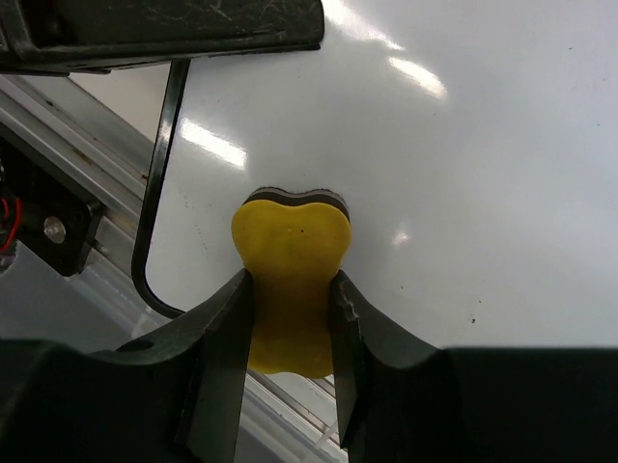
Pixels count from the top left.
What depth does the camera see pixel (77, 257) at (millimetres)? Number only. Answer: 274
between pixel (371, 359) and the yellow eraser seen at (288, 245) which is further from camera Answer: yellow eraser seen at (288, 245)
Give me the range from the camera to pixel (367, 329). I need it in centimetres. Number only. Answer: 9
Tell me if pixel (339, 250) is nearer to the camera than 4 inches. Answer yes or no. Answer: no
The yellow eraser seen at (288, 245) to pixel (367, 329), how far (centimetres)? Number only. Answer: 5
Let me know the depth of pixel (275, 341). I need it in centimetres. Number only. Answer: 14
